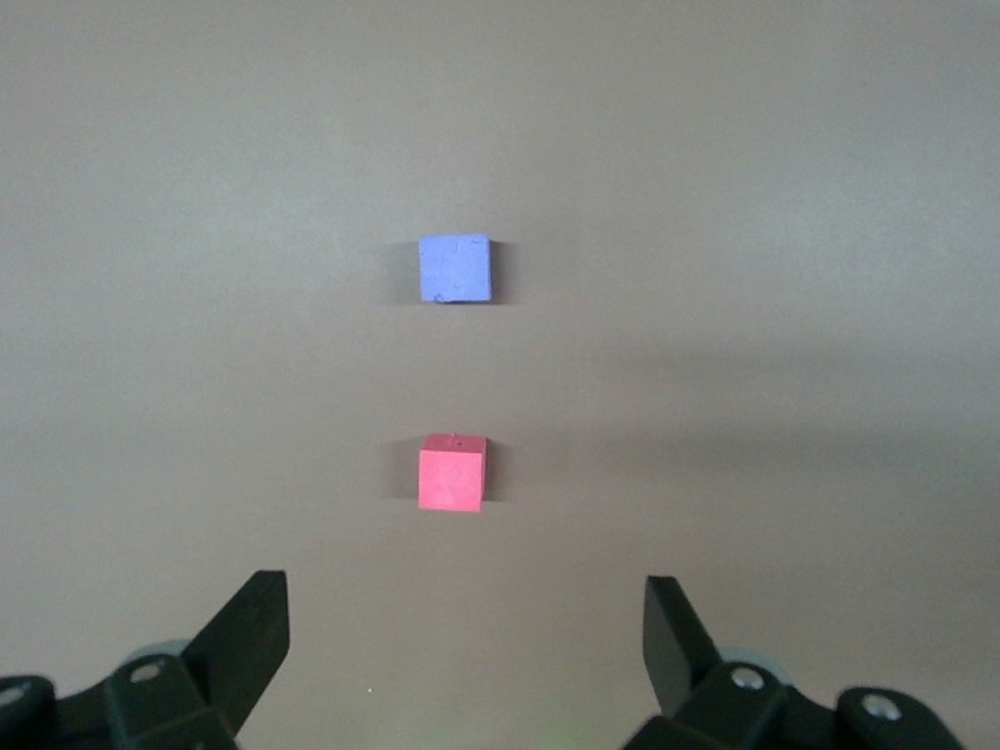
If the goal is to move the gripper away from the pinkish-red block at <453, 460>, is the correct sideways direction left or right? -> Right
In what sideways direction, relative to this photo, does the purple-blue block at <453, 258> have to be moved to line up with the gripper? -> Right
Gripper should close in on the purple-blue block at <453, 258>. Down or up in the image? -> Up
